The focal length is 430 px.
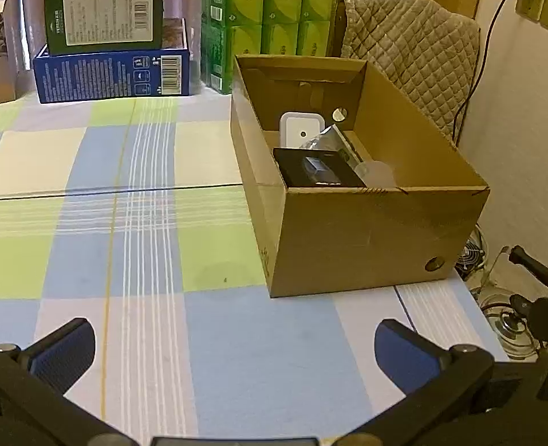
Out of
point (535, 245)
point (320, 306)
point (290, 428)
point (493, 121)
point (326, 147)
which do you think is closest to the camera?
point (290, 428)

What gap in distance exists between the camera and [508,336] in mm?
611

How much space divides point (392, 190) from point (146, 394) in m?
0.269

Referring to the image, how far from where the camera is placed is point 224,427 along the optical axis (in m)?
0.312

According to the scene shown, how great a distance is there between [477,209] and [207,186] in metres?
0.334

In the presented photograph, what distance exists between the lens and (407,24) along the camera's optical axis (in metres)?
0.883

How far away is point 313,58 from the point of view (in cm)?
60.2

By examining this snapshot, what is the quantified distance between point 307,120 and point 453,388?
551 millimetres

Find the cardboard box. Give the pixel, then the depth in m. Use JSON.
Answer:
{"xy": [353, 223], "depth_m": 0.373}

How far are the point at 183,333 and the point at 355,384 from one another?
0.162m

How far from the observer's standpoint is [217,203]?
52.8cm

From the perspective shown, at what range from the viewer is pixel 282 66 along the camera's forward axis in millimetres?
601

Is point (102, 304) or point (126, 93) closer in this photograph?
point (102, 304)

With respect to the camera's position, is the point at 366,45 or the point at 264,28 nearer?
the point at 264,28

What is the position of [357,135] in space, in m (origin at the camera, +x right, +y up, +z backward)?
(0.139, 0.145, -0.692)

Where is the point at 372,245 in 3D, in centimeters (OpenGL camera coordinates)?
(9.3, -2.1, -39.8)

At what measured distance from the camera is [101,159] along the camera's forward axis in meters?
0.570

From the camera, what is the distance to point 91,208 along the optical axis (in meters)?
0.490
